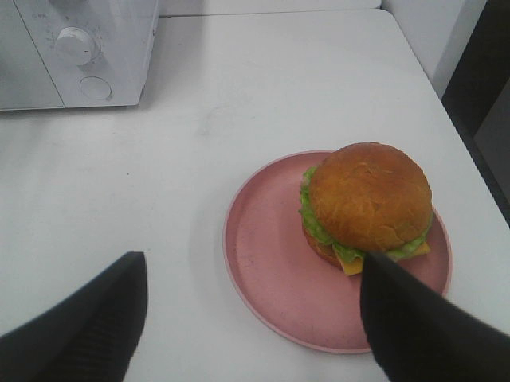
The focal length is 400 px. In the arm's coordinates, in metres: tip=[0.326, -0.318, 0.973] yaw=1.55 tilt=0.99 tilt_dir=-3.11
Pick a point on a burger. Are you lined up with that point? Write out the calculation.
Burger: at (367, 196)
Spot straight below the gripper: below the image
Error right in the image: about 0.080 m
Error up in the image: about 0.119 m
Image right, in the arm's axes = (cos(yaw), sin(yaw)) = (cos(1.55), sin(1.55)) = (0.021, 1.000)
Image up, in the arm's axes = (-sin(yaw), cos(yaw)) = (-1.000, 0.021)
Move = error right * image right + error up * image up = 0.080 * (0.021, 1.000) + 0.119 * (-1.000, 0.021) = (-0.117, 0.082) m
Goal = tip + move = (0.326, -0.318) + (-0.117, 0.082) = (0.209, -0.236) m
Length of the move = sqrt((-0.117)^2 + 0.082^2) = 0.143 m
Lined up (within 0.02 m)? 0.143 >= 0.02, so no
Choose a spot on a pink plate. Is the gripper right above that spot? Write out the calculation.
Pink plate: at (263, 263)
Spot straight below the gripper: below the image
Error right in the image: about -0.003 m
Error up in the image: about 0.108 m
Image right, in the arm's axes = (cos(yaw), sin(yaw)) = (cos(1.55), sin(1.55)) = (0.021, 1.000)
Image up, in the arm's axes = (-sin(yaw), cos(yaw)) = (-1.000, 0.021)
Move = error right * image right + error up * image up = -0.003 * (0.021, 1.000) + 0.108 * (-1.000, 0.021) = (-0.108, -0.001) m
Goal = tip + move = (0.326, -0.318) + (-0.108, -0.001) = (0.218, -0.319) m
Length of the move = sqrt((-0.108)^2 + (-0.001)^2) = 0.108 m
Lined up (within 0.02 m)? 0.108 >= 0.02, so no
